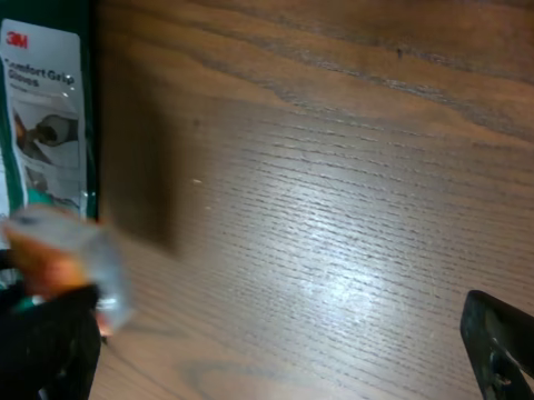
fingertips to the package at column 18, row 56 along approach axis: 0.17 metres
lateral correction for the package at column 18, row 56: Left
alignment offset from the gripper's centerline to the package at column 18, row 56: 0.16 metres to the left, then 0.06 metres up
